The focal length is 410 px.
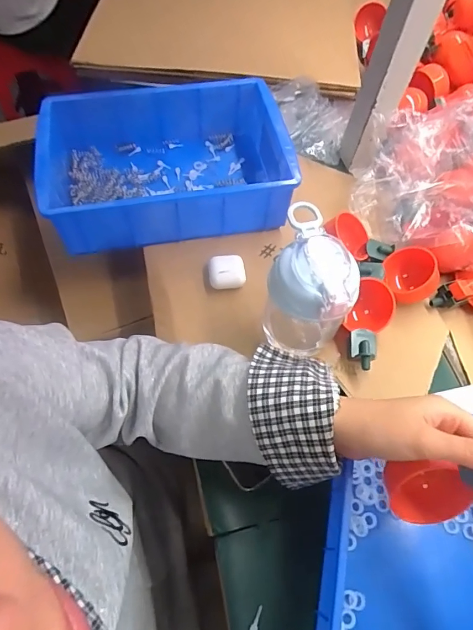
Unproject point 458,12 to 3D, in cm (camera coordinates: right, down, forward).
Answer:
(37.3, -50.7, 68.9)

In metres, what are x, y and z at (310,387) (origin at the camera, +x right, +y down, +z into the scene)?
(0.059, 0.058, 0.327)

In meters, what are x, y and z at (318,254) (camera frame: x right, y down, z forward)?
(0.071, -0.053, 0.358)

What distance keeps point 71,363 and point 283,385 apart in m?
0.171

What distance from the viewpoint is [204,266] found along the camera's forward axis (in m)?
0.507

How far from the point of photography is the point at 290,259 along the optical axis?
0.367m

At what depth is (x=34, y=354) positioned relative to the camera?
30.7cm

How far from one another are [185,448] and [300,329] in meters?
0.180

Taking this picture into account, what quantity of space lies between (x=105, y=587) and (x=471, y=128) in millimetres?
577

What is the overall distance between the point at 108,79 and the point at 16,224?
1.064ft

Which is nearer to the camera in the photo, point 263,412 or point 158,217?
point 263,412

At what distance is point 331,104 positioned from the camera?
0.672 meters

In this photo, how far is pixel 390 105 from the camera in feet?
1.739

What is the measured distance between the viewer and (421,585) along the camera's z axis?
1.197ft

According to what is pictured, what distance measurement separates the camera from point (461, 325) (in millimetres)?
498

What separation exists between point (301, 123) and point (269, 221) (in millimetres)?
220

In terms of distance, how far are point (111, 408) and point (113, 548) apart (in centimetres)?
10.8

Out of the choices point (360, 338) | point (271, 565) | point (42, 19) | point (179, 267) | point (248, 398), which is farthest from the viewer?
point (42, 19)

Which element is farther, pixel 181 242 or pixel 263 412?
pixel 181 242

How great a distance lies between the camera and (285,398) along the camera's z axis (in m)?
0.323

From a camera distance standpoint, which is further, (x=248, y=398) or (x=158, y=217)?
(x=158, y=217)

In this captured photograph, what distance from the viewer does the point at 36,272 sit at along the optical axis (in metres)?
0.841

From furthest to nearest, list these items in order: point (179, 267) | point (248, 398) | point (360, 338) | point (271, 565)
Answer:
point (179, 267) > point (360, 338) > point (271, 565) > point (248, 398)
